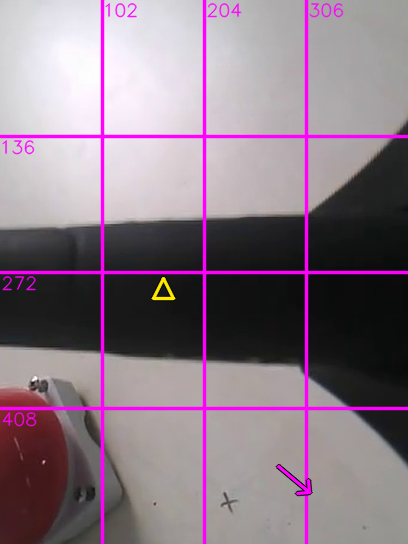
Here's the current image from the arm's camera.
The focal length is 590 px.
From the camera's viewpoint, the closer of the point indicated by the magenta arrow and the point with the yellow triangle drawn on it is the point with the yellow triangle drawn on it.
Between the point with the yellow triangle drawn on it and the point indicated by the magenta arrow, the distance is 0.236 m.
